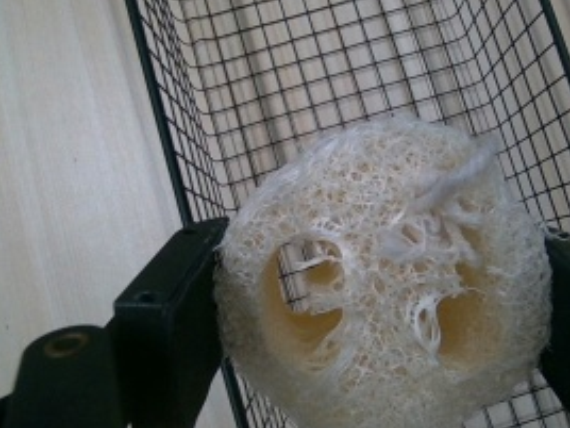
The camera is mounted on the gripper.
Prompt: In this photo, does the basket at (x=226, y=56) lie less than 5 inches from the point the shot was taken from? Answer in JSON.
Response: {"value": false}

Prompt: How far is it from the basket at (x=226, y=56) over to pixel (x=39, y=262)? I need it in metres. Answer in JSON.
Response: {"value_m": 0.143}

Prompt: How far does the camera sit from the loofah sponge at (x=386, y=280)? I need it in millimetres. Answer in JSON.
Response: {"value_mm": 71}

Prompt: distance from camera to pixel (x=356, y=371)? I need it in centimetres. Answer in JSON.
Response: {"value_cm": 7.3}

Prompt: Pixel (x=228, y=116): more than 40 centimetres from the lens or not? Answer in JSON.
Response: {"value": false}

